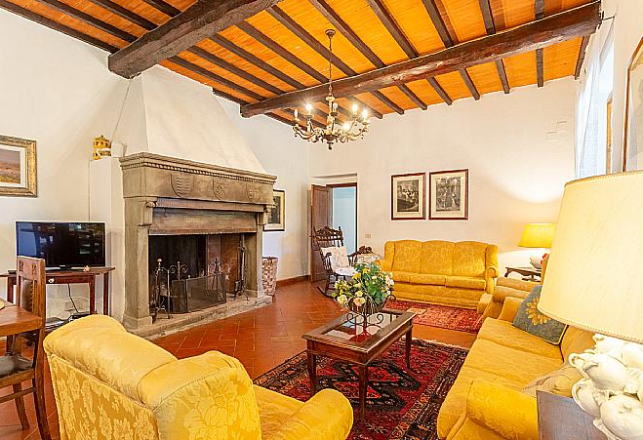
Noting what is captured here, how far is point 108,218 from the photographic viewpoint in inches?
176

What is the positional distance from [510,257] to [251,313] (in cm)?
431

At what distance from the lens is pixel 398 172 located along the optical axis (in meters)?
7.20

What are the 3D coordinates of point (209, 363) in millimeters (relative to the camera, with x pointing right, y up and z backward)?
(-311, -398, -1021)

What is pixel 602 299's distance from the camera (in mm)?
709

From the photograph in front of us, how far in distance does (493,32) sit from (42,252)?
5.50m

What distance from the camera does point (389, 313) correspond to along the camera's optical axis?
3375 millimetres

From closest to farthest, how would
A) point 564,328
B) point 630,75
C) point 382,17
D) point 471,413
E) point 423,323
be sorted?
point 471,413 < point 630,75 < point 564,328 < point 382,17 < point 423,323

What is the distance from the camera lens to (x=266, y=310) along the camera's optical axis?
17.8 feet

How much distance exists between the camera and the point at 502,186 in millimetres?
6152

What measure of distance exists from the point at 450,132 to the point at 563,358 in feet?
16.4

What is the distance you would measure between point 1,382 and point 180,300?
2.78 m

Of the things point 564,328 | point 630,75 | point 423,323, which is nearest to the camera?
point 630,75

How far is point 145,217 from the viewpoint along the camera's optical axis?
415cm

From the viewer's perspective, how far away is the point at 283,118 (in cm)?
743

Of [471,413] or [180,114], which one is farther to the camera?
[180,114]

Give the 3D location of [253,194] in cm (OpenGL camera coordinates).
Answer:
(-103, 38, -552)

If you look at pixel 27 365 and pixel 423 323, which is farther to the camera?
pixel 423 323

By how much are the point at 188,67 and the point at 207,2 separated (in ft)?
5.71

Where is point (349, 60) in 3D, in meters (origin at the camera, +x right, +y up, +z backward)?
(0.38, 2.15, -4.90)

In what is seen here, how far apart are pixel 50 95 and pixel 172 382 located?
15.5ft

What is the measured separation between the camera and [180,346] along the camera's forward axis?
391 cm

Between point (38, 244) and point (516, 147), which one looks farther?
point (516, 147)
